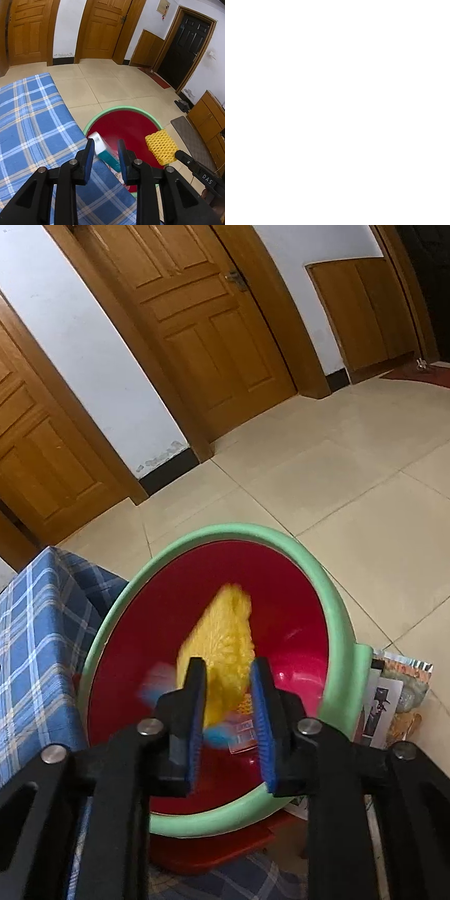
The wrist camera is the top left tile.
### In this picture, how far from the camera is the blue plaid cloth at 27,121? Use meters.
It's 0.172 m away.

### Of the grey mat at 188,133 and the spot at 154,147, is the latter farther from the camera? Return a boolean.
false

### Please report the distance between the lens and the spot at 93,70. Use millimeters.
I'd estimate 1537 mm.

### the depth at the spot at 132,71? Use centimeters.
Roughly 194.6 cm from the viewpoint.

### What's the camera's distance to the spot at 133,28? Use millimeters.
Looks like 1444 mm.

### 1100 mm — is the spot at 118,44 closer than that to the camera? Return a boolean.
false

